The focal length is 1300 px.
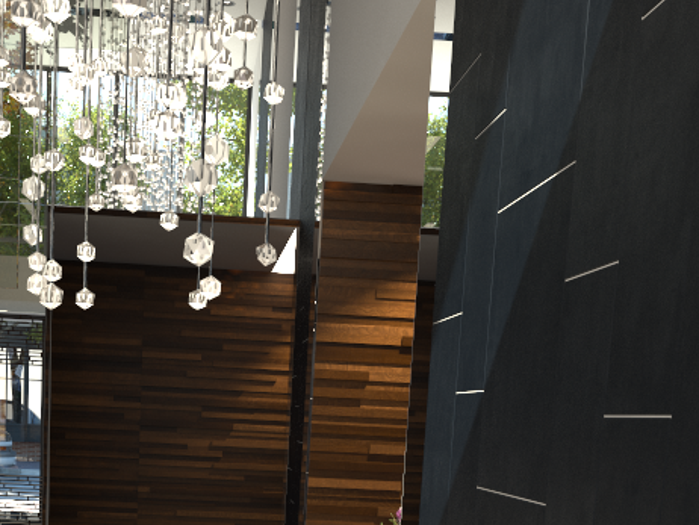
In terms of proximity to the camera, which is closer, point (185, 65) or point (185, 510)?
point (185, 65)

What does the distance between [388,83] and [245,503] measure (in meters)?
6.57

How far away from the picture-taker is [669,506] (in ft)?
5.44

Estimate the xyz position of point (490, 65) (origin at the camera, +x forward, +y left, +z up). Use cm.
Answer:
(305, -30, 40)

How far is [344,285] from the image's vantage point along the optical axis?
6.99 m

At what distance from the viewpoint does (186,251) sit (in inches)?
73.3

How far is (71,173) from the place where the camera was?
825cm

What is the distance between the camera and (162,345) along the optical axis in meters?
11.1

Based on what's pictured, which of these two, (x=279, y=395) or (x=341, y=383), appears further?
(x=279, y=395)

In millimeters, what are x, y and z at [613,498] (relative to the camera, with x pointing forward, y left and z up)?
(1877, -379, -328)

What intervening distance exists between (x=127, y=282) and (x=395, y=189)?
4.59m

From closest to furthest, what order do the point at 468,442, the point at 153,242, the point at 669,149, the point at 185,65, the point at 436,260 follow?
the point at 669,149, the point at 468,442, the point at 436,260, the point at 185,65, the point at 153,242

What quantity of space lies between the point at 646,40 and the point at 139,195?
1020 millimetres

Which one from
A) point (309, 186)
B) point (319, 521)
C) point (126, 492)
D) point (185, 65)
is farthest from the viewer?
point (126, 492)

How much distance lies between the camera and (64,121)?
828 cm

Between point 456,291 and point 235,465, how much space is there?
809 cm

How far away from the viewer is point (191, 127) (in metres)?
8.37

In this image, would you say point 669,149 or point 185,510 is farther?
point 185,510

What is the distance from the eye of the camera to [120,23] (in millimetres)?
8384

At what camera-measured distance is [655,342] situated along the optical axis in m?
1.79

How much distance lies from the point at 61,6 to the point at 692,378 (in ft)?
4.35

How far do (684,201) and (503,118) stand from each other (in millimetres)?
1140

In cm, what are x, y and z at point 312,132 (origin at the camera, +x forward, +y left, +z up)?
(785, 22, 69)
